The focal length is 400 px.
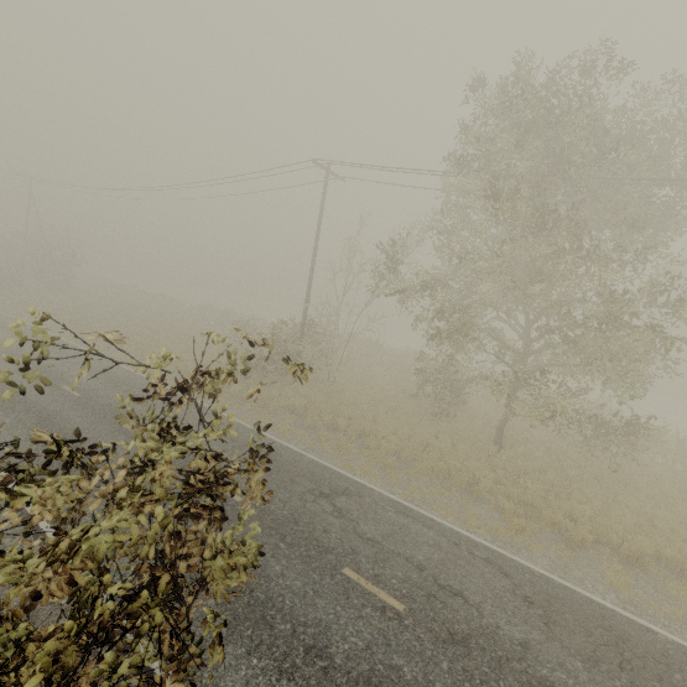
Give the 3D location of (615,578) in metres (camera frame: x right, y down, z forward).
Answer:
(6.90, 5.96, 9.81)

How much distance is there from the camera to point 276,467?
12.8 meters

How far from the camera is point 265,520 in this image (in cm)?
1002

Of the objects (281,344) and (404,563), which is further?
(281,344)

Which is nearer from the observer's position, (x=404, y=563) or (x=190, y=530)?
(x=190, y=530)

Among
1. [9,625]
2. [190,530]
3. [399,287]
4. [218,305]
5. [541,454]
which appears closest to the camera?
[9,625]

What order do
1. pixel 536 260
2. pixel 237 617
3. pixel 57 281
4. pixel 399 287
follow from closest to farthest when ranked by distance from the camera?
pixel 237 617 → pixel 536 260 → pixel 399 287 → pixel 57 281

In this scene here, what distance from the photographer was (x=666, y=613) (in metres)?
8.93

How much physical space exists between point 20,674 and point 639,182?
1747cm

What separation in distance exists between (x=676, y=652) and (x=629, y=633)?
0.80m

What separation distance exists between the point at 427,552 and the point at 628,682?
13.6 feet

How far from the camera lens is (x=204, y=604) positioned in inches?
295

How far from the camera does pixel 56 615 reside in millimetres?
7172

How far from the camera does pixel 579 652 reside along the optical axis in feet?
24.0

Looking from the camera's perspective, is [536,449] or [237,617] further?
[536,449]

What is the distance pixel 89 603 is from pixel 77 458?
1338mm

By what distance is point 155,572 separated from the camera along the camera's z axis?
3493mm

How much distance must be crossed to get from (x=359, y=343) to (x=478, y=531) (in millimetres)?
23318

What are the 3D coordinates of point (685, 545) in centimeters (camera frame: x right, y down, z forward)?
(987, 583, 1112)

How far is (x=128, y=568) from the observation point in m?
4.65

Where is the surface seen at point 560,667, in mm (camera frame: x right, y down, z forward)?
(3878, 5799, 6966)
